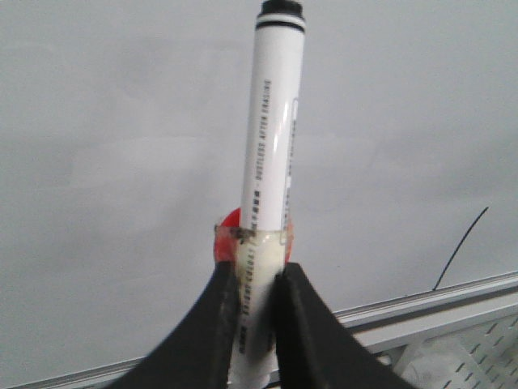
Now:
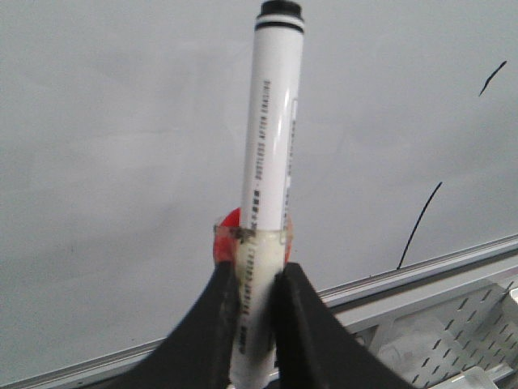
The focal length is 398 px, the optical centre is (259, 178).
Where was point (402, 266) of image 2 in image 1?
[438, 287]
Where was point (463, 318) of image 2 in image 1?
[489, 342]
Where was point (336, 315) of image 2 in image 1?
[365, 332]
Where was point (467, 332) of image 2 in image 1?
[491, 357]
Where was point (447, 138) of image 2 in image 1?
[500, 160]
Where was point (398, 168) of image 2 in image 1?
[447, 187]
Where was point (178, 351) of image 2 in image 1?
on the gripper
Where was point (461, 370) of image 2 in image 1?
out of view
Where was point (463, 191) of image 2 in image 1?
[509, 215]
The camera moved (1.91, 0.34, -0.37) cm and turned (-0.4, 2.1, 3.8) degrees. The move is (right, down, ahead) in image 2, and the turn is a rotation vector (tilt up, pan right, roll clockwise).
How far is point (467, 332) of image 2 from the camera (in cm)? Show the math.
Same point in image 1: (491, 357)
Lens distortion: small
Without the rotation = (491, 357) rotated by (0.4, -2.1, -3.8) degrees = (482, 335)
Parallax in x = 482 - 467 = 15 px
Pixels from centre = 482 - 259 = 223 px
Depth = (focal length * move right - pixels from centre * move ahead) / parallax = (398 * 1.91 - 223 * (-0.37)) / 15 = (760.18 - (-82.51)) / 15 = 842.69 / 15 = 56.2 cm
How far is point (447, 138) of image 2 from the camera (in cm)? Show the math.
Same point in image 1: (500, 160)
Lens distortion: small
Without the rotation = (500, 160) rotated by (0.4, -2.1, -3.8) degrees = (479, 142)
Parallax in x = 479 - 447 = 32 px
Pixels from centre = 479 - 259 = 220 px
Depth = (focal length * move right - pixels from centre * move ahead) / parallax = (398 * 1.91 - 220 * (-0.37)) / 32 = (760.18 - (-81.4)) / 32 = 841.58 / 32 = 26.3 cm
